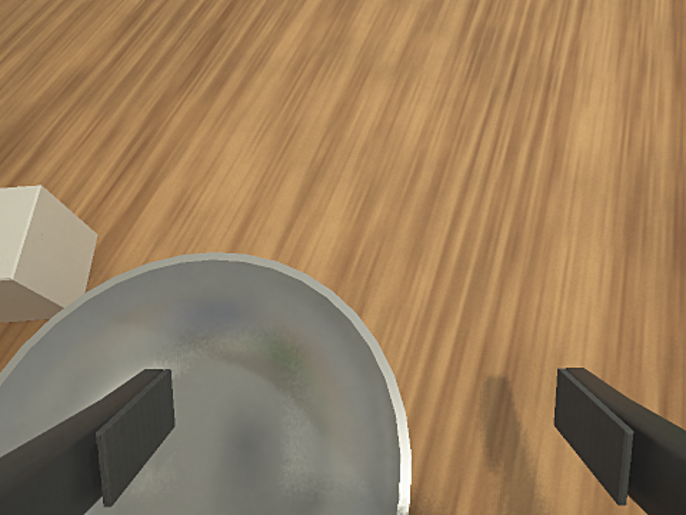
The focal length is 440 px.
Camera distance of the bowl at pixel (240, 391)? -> approx. 6.6 in
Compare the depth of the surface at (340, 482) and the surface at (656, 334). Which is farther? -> the surface at (656, 334)
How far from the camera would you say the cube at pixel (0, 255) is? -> approx. 6.3 in
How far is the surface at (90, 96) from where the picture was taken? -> approx. 9.8 in
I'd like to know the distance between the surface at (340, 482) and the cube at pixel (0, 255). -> approx. 5.6 in
